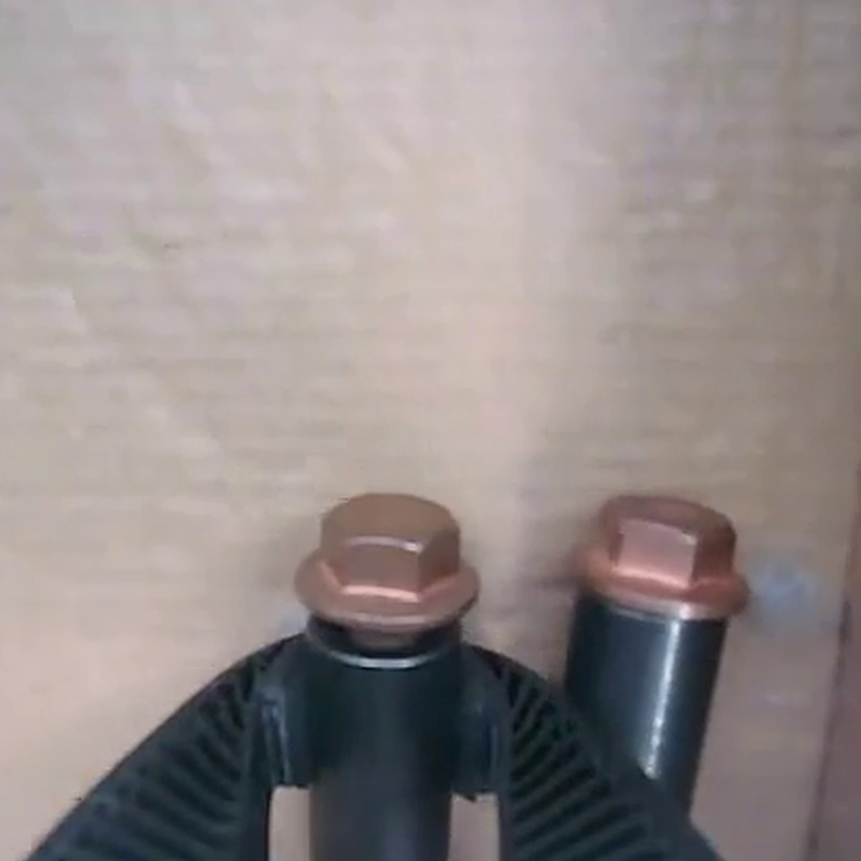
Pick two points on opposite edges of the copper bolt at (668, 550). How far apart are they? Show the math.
Physical size ≈ 1.4 cm
Edge pixels: (657, 613), (678, 499)
Apparent size = √((678 − 657)² + (613 − 499)²) = 116 px
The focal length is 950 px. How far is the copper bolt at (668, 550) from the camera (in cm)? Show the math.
Distance = focal length × physical size ÷ apparent size = 950 × 1.4 ÷ 116 = 11.5 cm
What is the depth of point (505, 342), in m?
0.127
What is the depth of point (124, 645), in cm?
13.7
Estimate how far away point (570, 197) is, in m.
0.122
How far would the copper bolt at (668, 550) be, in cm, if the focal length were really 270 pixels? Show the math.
Distance = focal length × physical size ÷ apparent size = 270 × 1.4 ÷ 116 = 3.3 cm
